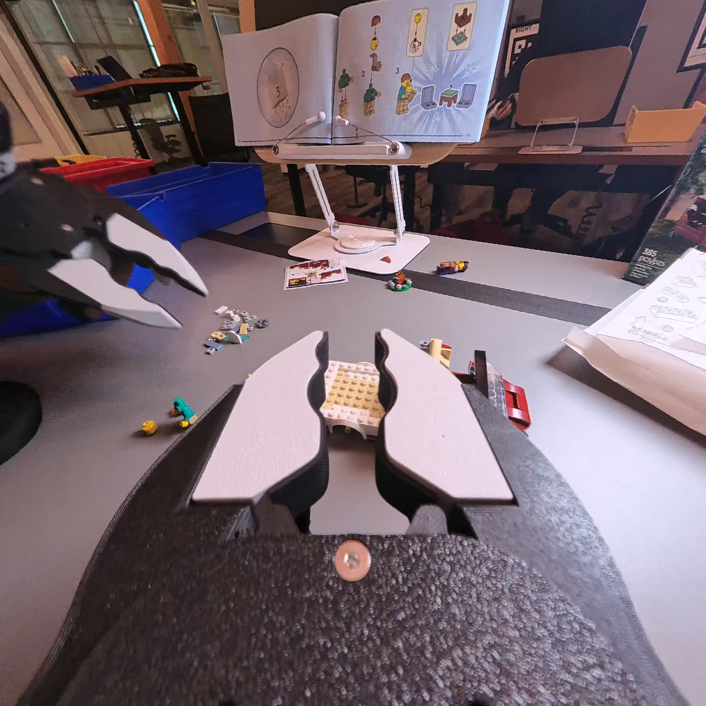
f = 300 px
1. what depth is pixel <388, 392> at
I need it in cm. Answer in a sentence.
From the lens, pixel <388, 392> is about 9.9 centimetres away.
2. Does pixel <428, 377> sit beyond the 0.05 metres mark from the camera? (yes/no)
Yes
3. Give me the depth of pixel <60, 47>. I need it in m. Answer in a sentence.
Pixel <60, 47> lies at roughly 4.284 metres from the camera.
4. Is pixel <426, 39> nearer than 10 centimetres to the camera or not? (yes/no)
No
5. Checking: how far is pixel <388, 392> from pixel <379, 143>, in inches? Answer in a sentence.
The vector from pixel <388, 392> to pixel <379, 143> has a length of 15.2 inches.
